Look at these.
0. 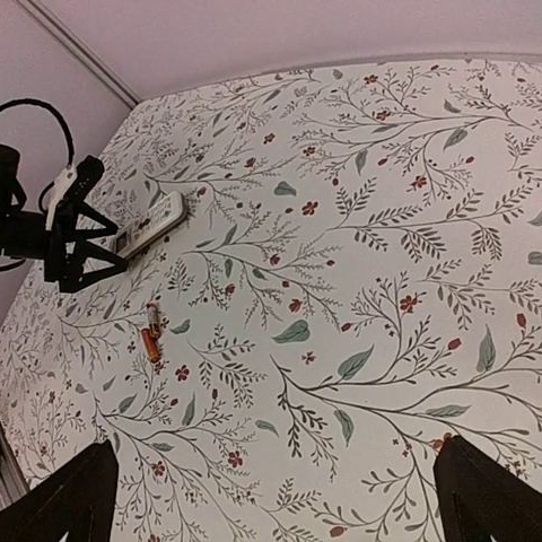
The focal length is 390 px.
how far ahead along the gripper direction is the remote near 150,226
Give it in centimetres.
38.1

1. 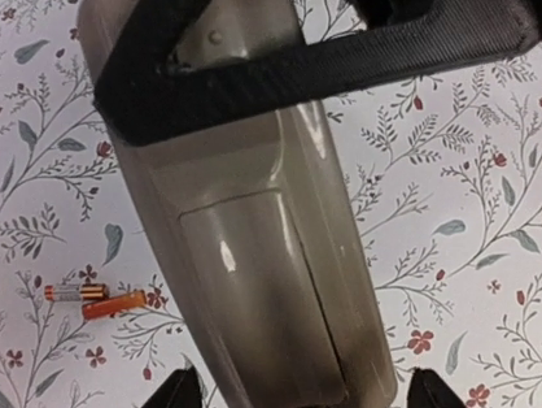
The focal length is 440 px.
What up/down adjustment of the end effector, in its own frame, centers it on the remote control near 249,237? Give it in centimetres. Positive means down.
-3.5

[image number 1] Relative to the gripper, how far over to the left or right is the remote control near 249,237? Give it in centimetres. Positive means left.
1.2

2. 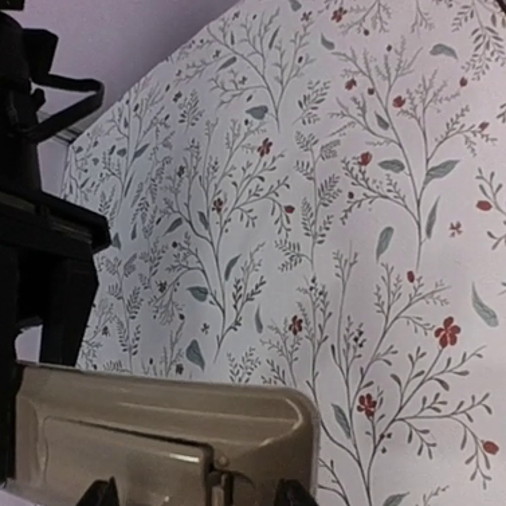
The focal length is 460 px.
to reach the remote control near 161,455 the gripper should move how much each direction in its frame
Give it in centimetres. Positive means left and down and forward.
0.9, 0.0, 1.5

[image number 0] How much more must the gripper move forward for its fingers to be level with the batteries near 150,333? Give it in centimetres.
26.6

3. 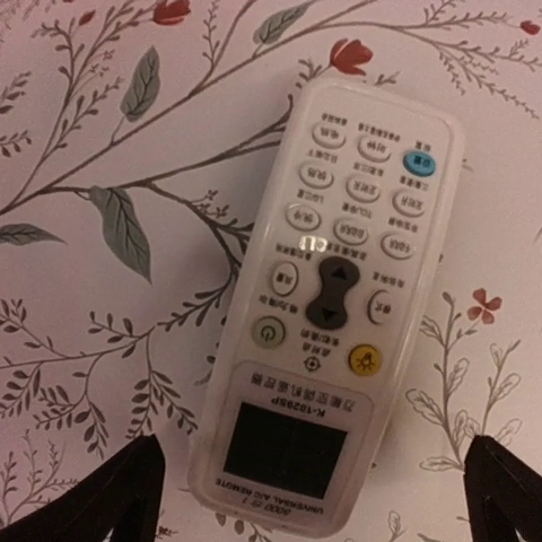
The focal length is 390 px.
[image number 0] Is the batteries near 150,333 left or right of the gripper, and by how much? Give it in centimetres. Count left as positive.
12.6

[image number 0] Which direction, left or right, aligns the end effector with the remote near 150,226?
left

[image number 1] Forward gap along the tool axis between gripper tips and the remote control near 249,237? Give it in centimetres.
1.5

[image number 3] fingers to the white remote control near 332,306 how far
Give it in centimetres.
4.3

